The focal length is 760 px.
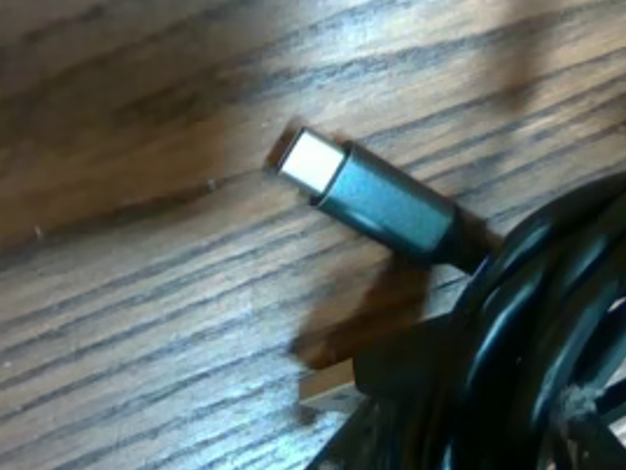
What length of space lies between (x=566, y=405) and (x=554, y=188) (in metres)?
0.054

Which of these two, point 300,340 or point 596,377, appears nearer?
point 596,377

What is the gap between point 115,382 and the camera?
0.420 feet

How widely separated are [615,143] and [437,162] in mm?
34

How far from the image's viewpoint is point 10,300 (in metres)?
0.121

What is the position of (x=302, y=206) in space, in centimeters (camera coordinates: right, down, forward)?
(-0.1, -0.5, 12.4)

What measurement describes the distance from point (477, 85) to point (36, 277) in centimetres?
7.2

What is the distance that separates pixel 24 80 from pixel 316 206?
4.3 cm

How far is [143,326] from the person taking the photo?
0.126 metres

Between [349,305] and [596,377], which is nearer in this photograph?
[596,377]

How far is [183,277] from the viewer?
0.408 ft

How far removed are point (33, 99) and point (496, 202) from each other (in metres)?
0.072

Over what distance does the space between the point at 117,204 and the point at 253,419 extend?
4.3 cm

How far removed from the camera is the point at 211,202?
0.121 meters

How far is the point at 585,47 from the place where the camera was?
0.123 m

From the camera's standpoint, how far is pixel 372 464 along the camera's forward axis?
0.080 m

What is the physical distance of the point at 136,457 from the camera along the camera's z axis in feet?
0.436

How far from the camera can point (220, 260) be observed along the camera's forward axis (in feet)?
0.408

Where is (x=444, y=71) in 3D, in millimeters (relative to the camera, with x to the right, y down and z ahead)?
(21, -26, 120)

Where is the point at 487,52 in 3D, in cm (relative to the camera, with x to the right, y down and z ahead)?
(2.8, -3.0, 12.0)

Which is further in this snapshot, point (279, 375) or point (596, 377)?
point (279, 375)
